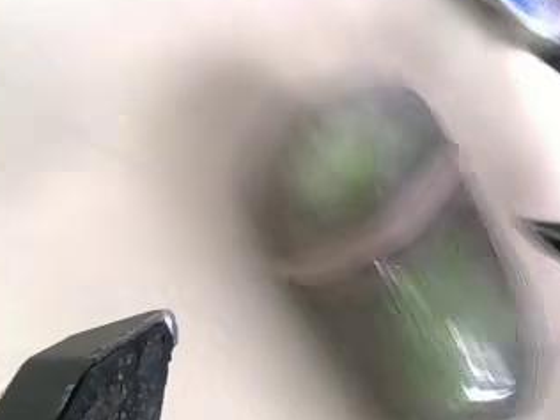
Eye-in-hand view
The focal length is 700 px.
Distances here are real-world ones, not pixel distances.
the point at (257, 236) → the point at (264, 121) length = 4.1 cm
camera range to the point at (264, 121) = 22.2 cm
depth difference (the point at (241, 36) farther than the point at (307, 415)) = 4.6 cm
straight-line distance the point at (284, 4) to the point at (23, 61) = 10.9 cm
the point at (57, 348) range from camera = 8.1 cm
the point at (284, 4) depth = 25.6 cm
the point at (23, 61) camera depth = 17.6 cm
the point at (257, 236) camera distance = 20.1 cm
